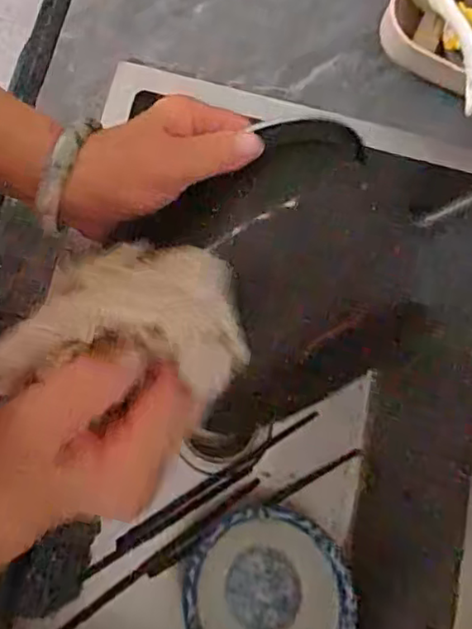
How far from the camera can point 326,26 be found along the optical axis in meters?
0.560

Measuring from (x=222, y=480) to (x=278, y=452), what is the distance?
0.068m

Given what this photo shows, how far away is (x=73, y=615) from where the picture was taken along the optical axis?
26.14 inches

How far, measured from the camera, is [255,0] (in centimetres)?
55.7

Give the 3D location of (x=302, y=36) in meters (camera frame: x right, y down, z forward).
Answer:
(0.062, -0.266, 0.556)

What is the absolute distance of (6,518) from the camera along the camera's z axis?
322mm

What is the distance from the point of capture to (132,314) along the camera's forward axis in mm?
259

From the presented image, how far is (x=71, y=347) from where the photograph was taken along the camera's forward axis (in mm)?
257

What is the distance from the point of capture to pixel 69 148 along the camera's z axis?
303 millimetres

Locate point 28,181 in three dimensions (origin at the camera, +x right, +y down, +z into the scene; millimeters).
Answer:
(-109, -71, 301)

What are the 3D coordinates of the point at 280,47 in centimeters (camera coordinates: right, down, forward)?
(4.1, -25.5, 55.3)

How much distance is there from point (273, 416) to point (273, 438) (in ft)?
0.074

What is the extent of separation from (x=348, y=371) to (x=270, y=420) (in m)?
0.099

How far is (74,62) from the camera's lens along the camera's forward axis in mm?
515

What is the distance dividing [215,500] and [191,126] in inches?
19.50

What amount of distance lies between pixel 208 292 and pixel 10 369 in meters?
0.095

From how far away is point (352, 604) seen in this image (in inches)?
26.38
